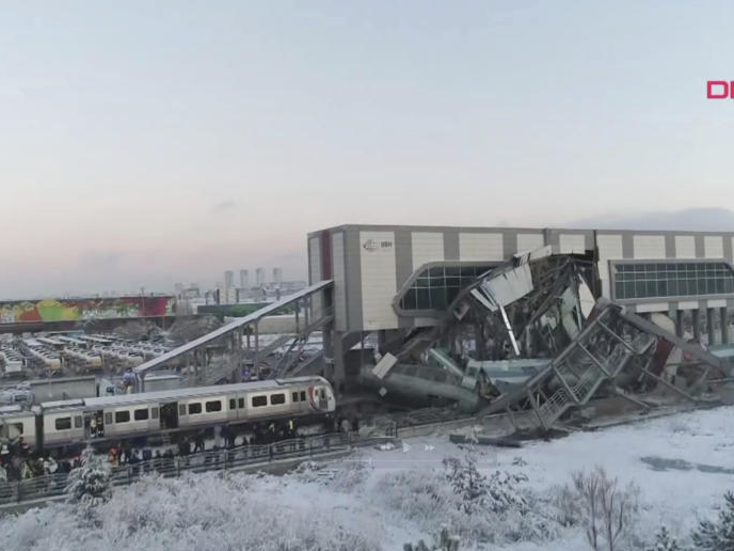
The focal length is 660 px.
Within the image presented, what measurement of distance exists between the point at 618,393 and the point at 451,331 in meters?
10.7

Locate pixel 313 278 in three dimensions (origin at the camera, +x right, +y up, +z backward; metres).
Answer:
(-3.41, -0.18, -42.39)

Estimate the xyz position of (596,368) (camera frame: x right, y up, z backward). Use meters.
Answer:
(10.83, -4.40, -30.28)

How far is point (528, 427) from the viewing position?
93.4 feet

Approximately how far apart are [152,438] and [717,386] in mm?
28244

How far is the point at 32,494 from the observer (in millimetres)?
20388

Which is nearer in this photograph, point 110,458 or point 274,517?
point 274,517

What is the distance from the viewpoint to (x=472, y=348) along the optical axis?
52427 mm

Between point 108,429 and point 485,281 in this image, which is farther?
point 485,281

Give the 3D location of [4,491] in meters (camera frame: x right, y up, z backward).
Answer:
(-10.58, -6.33, -20.05)

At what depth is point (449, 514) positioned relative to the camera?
58.1 feet

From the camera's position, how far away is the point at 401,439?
2766cm

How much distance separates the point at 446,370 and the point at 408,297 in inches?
252

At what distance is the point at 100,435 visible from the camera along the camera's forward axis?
25.3 meters

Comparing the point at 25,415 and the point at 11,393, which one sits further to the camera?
the point at 11,393

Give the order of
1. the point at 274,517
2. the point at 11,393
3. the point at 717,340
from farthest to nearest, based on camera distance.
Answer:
1. the point at 717,340
2. the point at 11,393
3. the point at 274,517

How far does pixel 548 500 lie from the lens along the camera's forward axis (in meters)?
18.9

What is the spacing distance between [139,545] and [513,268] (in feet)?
84.6

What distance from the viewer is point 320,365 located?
41343 millimetres

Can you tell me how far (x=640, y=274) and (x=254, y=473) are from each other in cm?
3317

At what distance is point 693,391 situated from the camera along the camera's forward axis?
112 ft

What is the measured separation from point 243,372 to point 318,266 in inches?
353

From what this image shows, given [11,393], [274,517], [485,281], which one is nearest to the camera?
[274,517]
